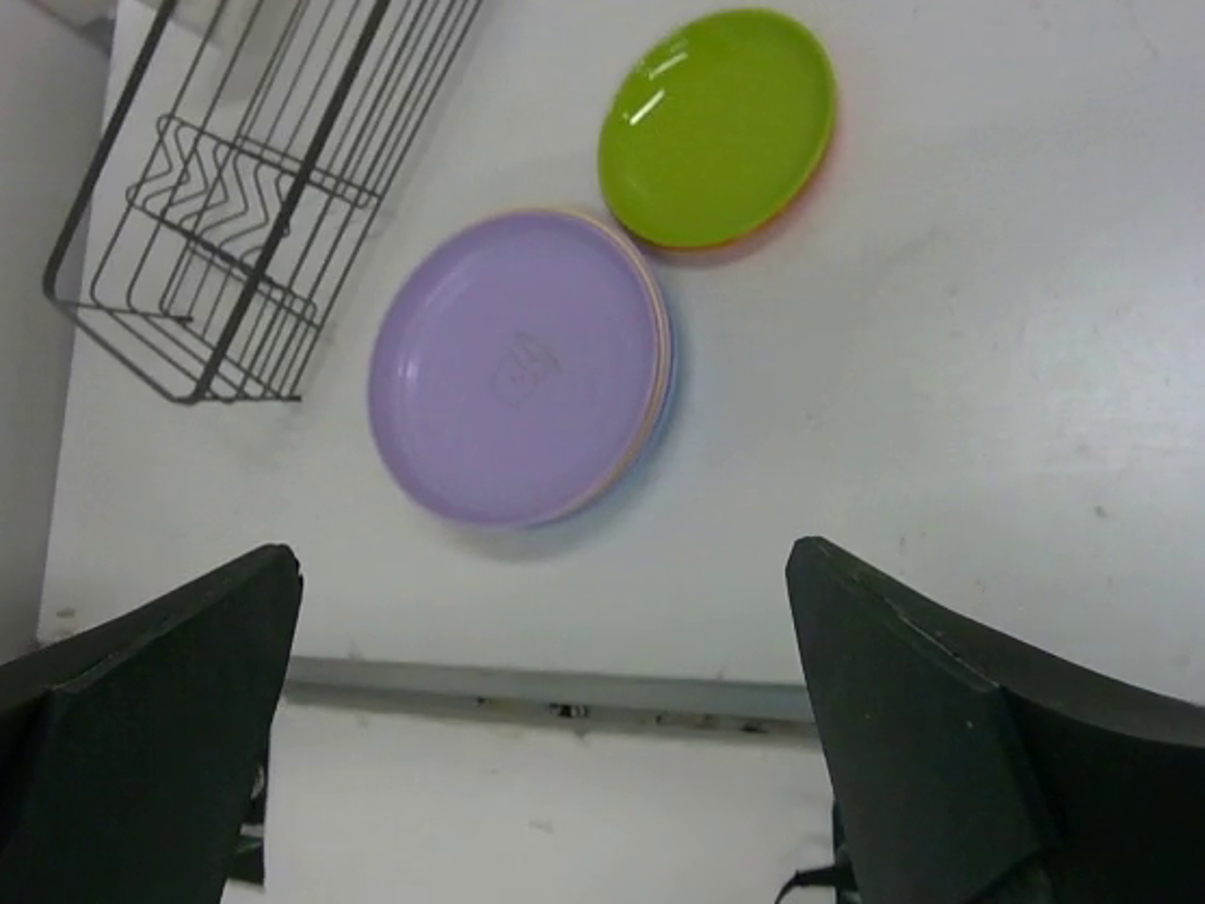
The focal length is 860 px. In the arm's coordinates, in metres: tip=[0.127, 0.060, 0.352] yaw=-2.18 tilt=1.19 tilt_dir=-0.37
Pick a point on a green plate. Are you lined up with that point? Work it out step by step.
Green plate: at (723, 117)
Spot straight below the gripper: (900, 622)
Error right in the image ≈ -0.068 m
Error up in the image ≈ 0.300 m
Image right, in the arm's axes = (cos(yaw), sin(yaw)) = (cos(-2.18), sin(-2.18)) = (-0.572, -0.820)
Image up, in the arm's axes = (-sin(yaw), cos(yaw)) = (0.820, -0.572)
Move = error right × image right + error up × image up = -0.068 × (-0.572, -0.820) + 0.300 × (0.820, -0.572) = (0.285, -0.116) m
Target = tip + move = (0.127, 0.060) + (0.285, -0.116) = (0.412, -0.056) m
Length of the move = √(0.285² + (-0.116)²) = 0.308 m
Lined up (within 0.02 m)? 0.308 ≥ 0.02, so no
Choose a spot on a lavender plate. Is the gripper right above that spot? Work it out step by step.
Lavender plate: at (515, 362)
Spot straight below the gripper: (900, 622)
Error right in the image ≈ -0.215 m
Error up in the image ≈ 0.170 m
Image right, in the arm's axes = (cos(yaw), sin(yaw)) = (cos(-2.18), sin(-2.18)) = (-0.572, -0.820)
Image up, in the arm's axes = (-sin(yaw), cos(yaw)) = (0.820, -0.572)
Move = error right × image right + error up × image up = -0.215 × (-0.572, -0.820) + 0.170 × (0.820, -0.572) = (0.262, 0.079) m
Target = tip + move = (0.127, 0.060) + (0.262, 0.079) = (0.389, 0.139) m
Length of the move = √(0.262² + 0.079²) = 0.274 m
Lined up (within 0.02 m)? 0.274 ≥ 0.02, so no
